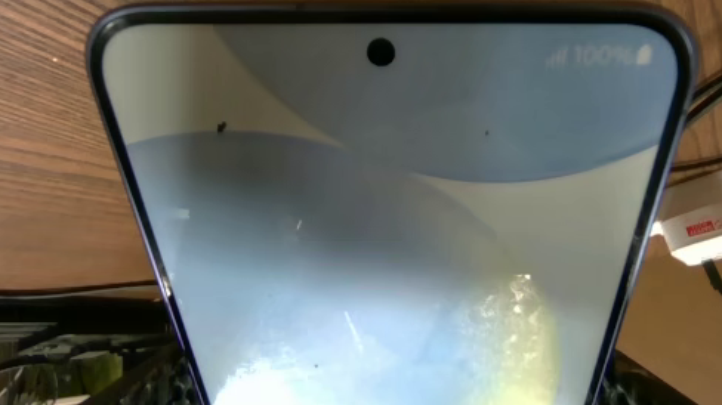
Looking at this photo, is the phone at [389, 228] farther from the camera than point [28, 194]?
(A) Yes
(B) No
(B) No
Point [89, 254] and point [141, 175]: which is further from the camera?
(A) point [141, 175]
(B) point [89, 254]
(B) point [89, 254]
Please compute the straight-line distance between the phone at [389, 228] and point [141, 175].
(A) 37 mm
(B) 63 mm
(A) 37 mm
